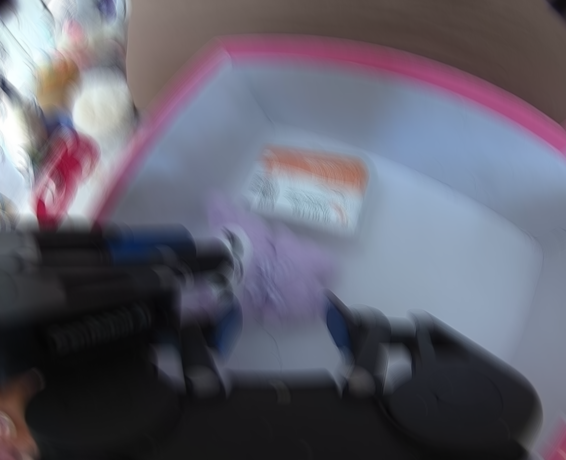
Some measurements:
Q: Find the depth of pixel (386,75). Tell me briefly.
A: The camera is separated from pixel (386,75) by 11.2 centimeters.
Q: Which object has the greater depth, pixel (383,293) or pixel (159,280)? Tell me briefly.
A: Comparing pixel (159,280) and pixel (383,293), the more distant object is pixel (383,293).
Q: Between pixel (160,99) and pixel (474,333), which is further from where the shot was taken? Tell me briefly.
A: Ranking pixel (474,333) and pixel (160,99) by depth, the farther comes out as pixel (160,99).
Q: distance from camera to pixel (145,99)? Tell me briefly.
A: Looking through the camera, pixel (145,99) is about 30.5 centimeters away.
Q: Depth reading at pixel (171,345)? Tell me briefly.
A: The distance from the camera to pixel (171,345) is 8.4 centimeters.
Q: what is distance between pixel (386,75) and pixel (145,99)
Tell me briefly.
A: The estimated distance from pixel (145,99) to pixel (386,75) is 34.1 centimeters.
